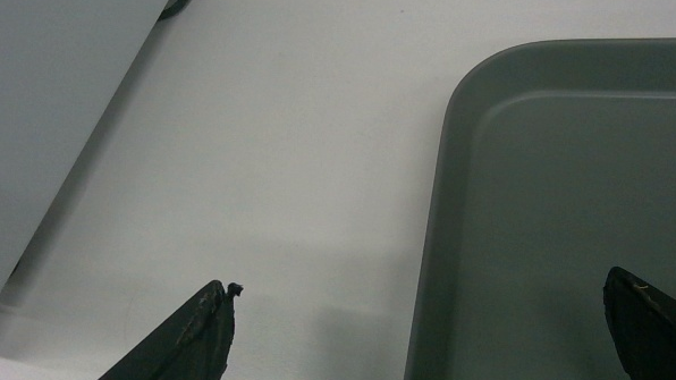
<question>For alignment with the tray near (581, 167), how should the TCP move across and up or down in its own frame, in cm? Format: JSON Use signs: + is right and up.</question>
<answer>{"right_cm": 5.9, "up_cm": 0.1}</answer>
